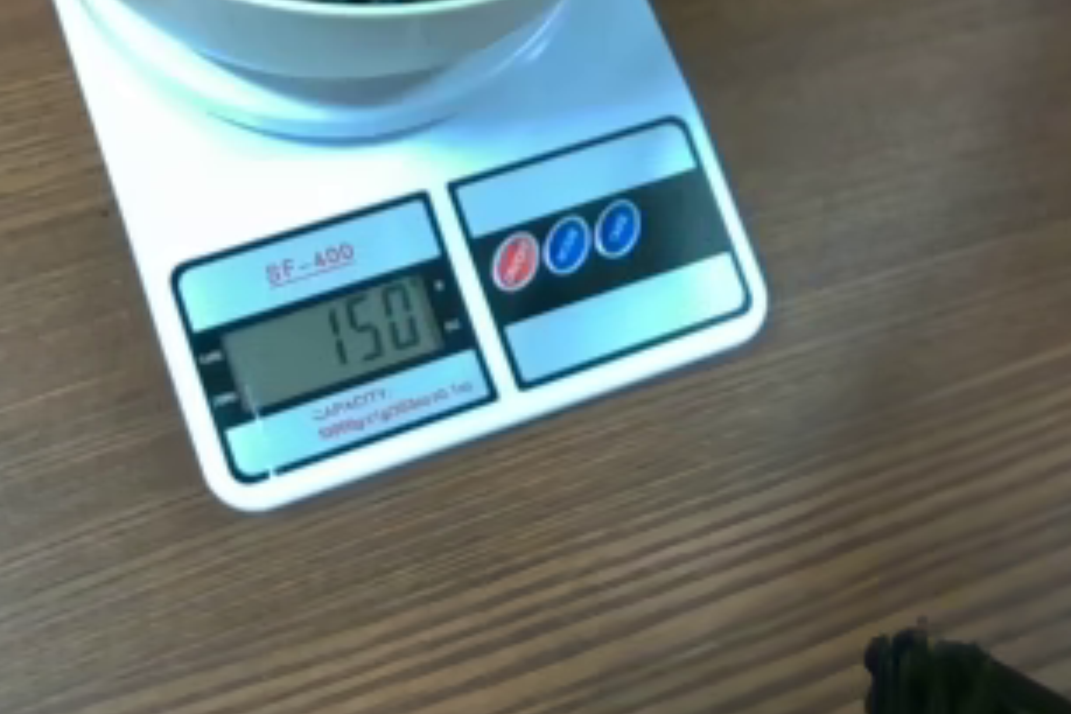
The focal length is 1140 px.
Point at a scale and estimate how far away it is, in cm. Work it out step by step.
Pixel: (439, 250)
Edges: (130, 231), (671, 51)
Size in pixels = √((671 − 130)² + (231 − 51)²) = 570 px
Actual size ≈ 15.1 cm
Distance from the camera = focal length × actual size ÷ size in pixels = 1140 × 15.1 ÷ 570 = 30.2 cm
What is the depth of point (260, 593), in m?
0.278
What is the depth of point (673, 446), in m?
0.299
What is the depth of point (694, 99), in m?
0.329
